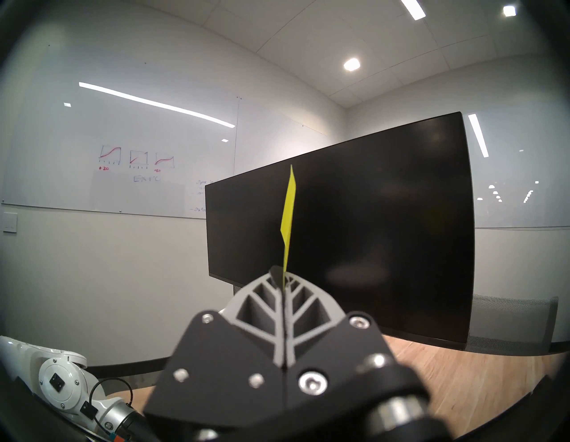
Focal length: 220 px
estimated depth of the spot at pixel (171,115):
5.4 feet.
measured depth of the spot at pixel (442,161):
1.0 feet.
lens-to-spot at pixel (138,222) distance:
4.9 feet.
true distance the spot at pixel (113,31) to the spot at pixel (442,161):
7.7 feet.
